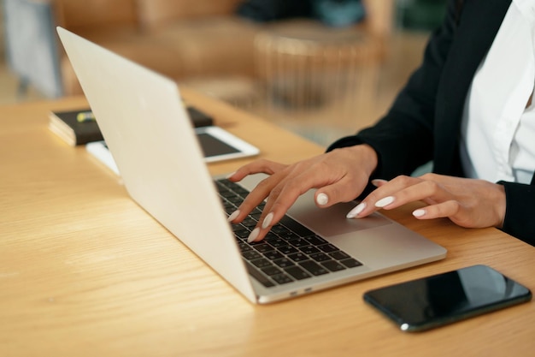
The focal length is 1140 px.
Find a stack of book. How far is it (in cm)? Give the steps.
Position in the image: (93, 135)
Edge pixels: (50, 130), (213, 123)
Size in the image = √((213 − 50)² + (130 − 123)²) = 163 px
Physical size ≈ 18.6 cm
Depth = focal length × physical size / size in the image = 1140 × 18.6 / 163 = 130.1 cm
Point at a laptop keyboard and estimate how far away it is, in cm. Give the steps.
Position in the image: (281, 246)
Edge pixels: (218, 189), (356, 266)
Size in the image = √((356 − 218)² + (266 − 189)²) = 158 px
Physical size ≈ 13.1 cm
Depth = focal length × physical size / size in the image = 1140 × 13.1 / 158 = 94.5 cm
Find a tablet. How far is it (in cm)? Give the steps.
Position in the image: (207, 139)
Edge pixels: (91, 153), (255, 146)
Size in the image = √((255 − 91)² + (153 − 146)²) = 164 px
Physical size ≈ 18.4 cm
Depth = focal length × physical size / size in the image = 1140 × 18.4 / 164 = 127.9 cm
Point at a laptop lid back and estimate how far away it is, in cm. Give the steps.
Position in the image: (157, 153)
Edge pixels: (60, 27), (249, 300)
Size in the image = √((249 − 60)² + (300 − 27)²) = 332 px
Physical size ≈ 26.0 cm
Depth = focal length × physical size / size in the image = 1140 × 26.0 / 332 = 89.3 cm
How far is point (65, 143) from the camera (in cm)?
130.1
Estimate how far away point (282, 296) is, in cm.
88.1
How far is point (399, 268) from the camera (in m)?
0.939
